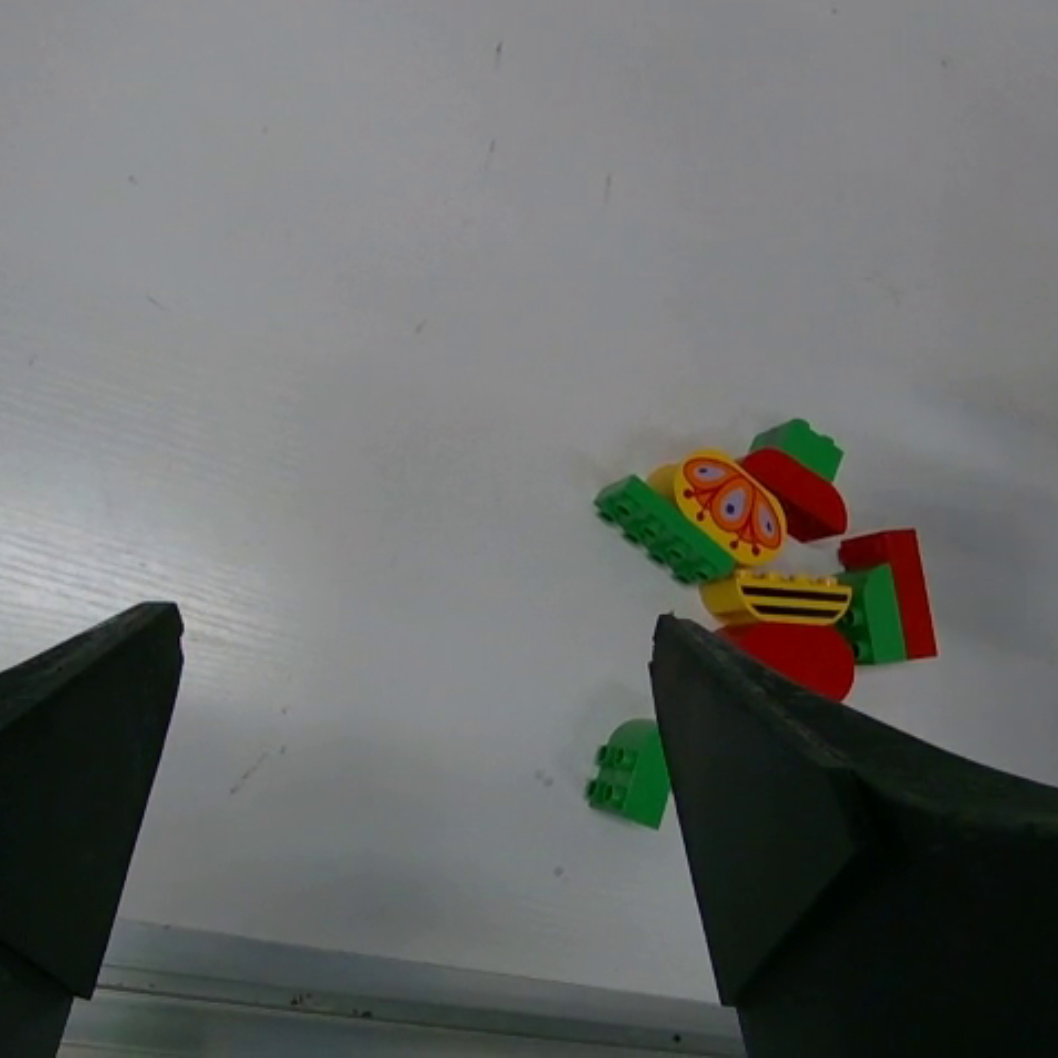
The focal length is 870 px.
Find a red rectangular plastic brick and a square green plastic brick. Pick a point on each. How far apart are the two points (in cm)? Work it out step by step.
Red rectangular plastic brick: at (897, 546), depth: about 42.1 cm
Square green plastic brick: at (872, 626), depth: about 40.8 cm
Difference in the image plane: about 4.2 cm
Depth difference = 42.1 - 40.8 = 1.3 cm
Straight-line distance = sqrt(difference in the image plane^2 + depth difference^2) = sqrt(4.2^2 + 1.3^2) = 4.4 cm
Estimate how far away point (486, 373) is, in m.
0.408
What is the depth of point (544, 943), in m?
0.374
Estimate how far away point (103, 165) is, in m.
0.374
